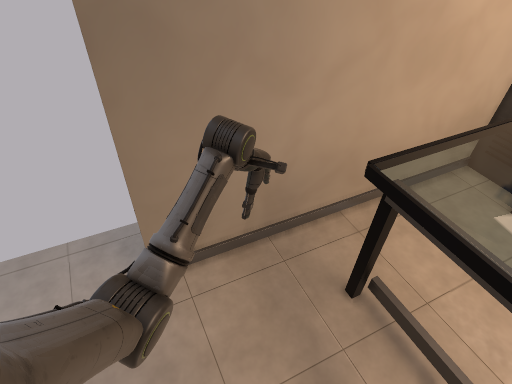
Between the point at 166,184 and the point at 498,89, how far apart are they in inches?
89.31

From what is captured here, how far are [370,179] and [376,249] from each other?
1.295 ft

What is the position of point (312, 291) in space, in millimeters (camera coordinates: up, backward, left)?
(-531, -1723, -301)

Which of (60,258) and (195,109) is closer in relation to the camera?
(195,109)

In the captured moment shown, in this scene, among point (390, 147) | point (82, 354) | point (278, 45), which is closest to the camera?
point (82, 354)

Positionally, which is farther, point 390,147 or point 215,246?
point 390,147

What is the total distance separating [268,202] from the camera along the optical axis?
1.82 meters

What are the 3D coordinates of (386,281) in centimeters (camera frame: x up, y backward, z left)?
(-49.5, -178.7, -72.2)

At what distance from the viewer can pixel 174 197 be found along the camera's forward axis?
149.4cm

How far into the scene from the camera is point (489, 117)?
93.13 inches

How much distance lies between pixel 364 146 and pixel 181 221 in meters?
1.62

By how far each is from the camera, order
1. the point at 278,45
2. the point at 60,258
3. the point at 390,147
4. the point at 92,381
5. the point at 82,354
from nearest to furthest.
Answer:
the point at 82,354 < the point at 278,45 < the point at 92,381 < the point at 60,258 < the point at 390,147

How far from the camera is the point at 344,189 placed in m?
2.09

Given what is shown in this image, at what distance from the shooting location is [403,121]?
1925 mm

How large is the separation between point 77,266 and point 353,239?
1.61 metres

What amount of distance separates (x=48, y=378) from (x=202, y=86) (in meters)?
1.12

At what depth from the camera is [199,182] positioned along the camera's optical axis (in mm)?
525

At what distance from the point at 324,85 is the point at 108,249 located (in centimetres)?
148.6

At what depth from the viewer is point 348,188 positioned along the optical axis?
2105 millimetres

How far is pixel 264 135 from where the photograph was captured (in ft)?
4.95

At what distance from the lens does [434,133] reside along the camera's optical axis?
2162mm

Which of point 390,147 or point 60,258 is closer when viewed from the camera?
point 60,258

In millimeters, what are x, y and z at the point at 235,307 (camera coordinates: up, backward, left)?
(-585, -1637, 104)
